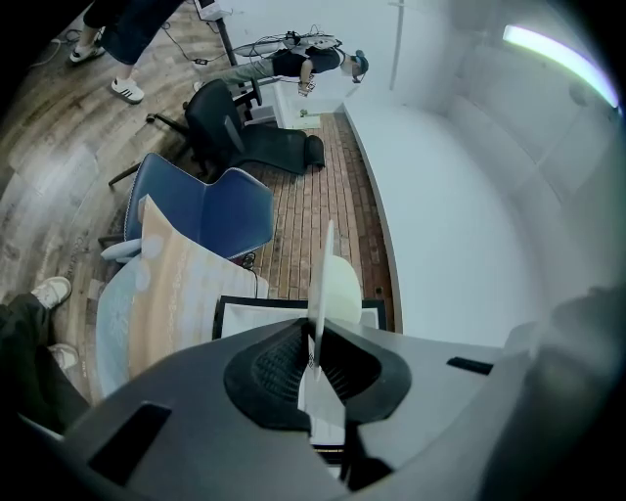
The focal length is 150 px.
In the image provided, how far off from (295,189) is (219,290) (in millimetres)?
899

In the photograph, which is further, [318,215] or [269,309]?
[318,215]

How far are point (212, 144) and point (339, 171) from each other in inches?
38.02

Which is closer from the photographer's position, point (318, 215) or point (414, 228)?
point (414, 228)

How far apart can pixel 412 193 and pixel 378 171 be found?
27.4 cm

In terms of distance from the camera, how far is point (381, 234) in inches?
34.27

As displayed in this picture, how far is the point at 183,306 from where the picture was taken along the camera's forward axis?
0.910 ft

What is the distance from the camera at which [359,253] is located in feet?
2.745

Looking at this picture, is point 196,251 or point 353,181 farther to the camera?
point 353,181

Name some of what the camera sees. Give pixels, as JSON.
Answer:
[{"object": "plate", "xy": [322, 278]}]

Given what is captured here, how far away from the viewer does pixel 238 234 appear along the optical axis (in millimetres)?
644

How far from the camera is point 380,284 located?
2.476 ft

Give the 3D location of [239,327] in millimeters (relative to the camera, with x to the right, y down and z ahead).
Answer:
(-220, 238, 385)

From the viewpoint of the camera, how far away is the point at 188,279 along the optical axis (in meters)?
0.303

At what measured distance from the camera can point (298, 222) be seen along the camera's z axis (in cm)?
95.6

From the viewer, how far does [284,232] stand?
935 mm

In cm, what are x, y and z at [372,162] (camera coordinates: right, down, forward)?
(43.4, -62.1, 94.6)

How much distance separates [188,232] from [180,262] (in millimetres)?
457
